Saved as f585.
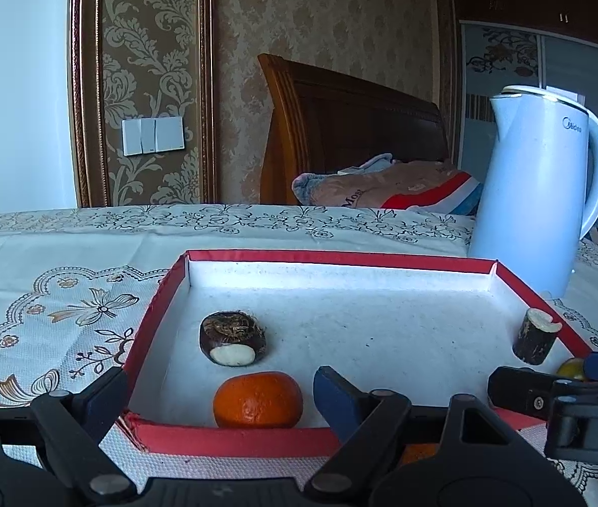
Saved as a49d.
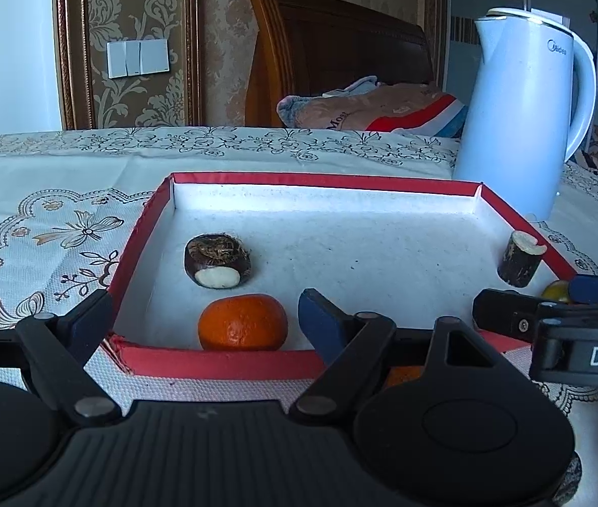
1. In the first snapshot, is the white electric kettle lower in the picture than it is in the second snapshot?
yes
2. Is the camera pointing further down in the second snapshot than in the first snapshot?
yes
